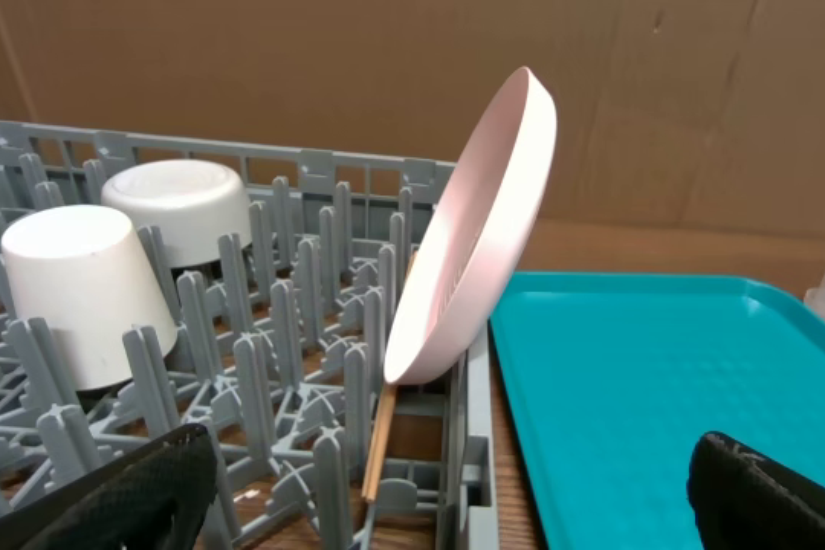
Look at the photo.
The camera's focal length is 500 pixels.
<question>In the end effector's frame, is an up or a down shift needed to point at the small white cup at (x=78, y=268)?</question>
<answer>Down.</answer>
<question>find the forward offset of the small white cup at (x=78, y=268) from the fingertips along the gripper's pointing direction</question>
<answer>Roughly 148 mm.</answer>
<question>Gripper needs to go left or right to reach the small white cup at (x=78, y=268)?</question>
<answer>Left.</answer>
